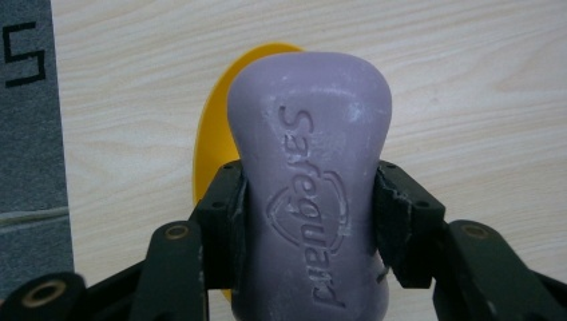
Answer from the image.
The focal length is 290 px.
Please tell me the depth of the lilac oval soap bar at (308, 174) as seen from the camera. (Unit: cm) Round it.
8 centimetres
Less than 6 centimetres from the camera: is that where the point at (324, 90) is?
no
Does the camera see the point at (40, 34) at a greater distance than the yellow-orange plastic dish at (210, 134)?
yes
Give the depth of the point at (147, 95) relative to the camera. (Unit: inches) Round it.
7 inches
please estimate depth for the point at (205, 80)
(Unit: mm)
188 millimetres
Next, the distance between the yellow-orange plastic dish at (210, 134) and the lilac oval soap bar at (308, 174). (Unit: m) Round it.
0.07 metres
